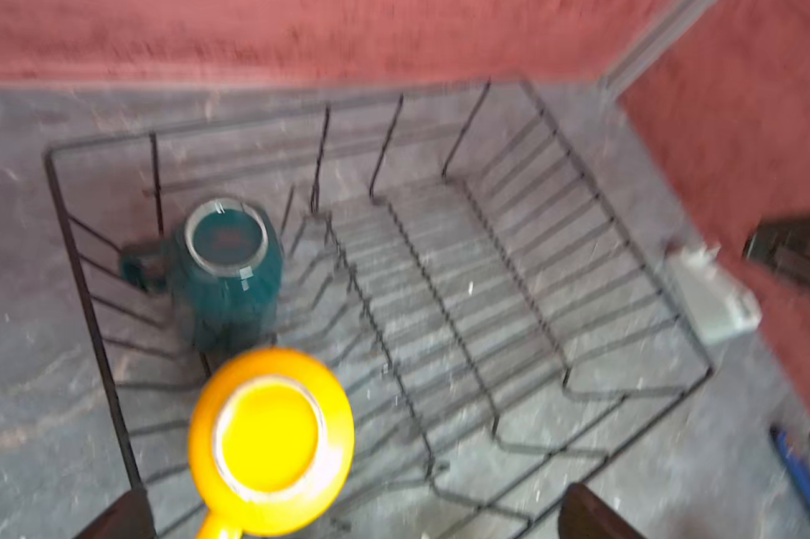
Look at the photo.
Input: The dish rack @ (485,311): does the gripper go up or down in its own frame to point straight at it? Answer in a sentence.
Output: In the end effector's frame, the vertical direction toward the dish rack @ (485,311) is down.
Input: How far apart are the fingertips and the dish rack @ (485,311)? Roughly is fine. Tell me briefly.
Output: roughly 16 in
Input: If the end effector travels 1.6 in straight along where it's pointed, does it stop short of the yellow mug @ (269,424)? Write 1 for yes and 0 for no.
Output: 1
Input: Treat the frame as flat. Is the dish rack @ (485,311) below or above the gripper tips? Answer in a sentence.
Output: In the frame, the dish rack @ (485,311) is above the gripper tips.
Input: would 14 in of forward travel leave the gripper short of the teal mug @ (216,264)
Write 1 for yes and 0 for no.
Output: 0
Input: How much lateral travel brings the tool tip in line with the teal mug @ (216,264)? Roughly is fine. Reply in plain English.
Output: 3 in to the left to line up with the teal mug @ (216,264).
